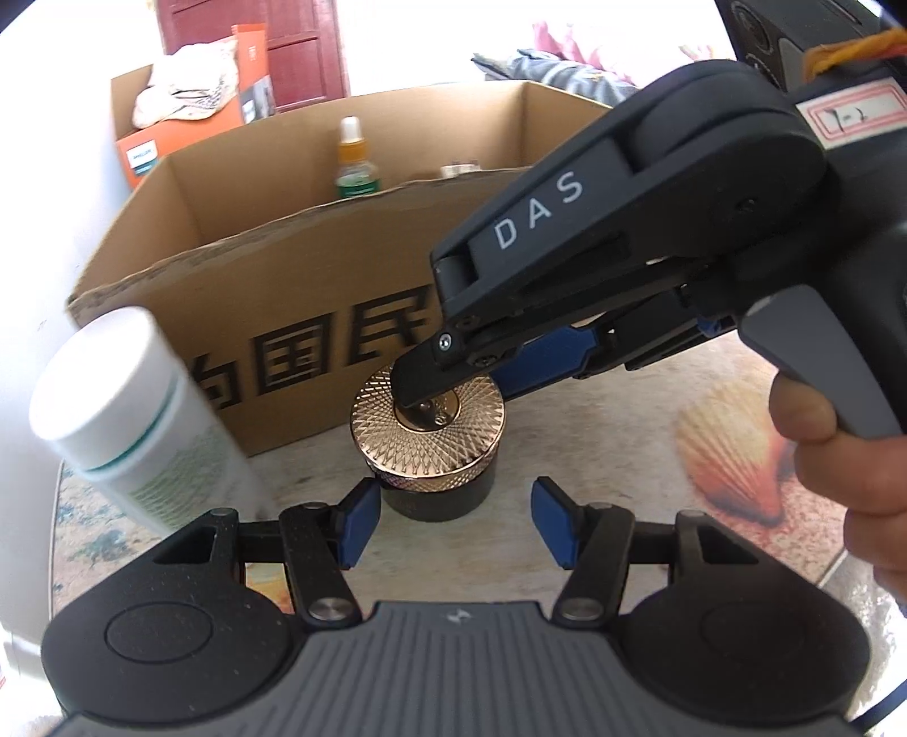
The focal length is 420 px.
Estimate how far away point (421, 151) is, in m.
0.32
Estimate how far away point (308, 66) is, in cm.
137.7
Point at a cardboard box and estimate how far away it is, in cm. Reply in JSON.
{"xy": [284, 295], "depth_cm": 13.6}
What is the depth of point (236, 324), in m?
0.14
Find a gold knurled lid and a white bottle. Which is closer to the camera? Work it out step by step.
Gold knurled lid: at (411, 456), depth ≈ 13.7 cm
White bottle: at (118, 405), depth ≈ 8.2 cm
Depths: 8.2 < 13.7
Closer: white bottle
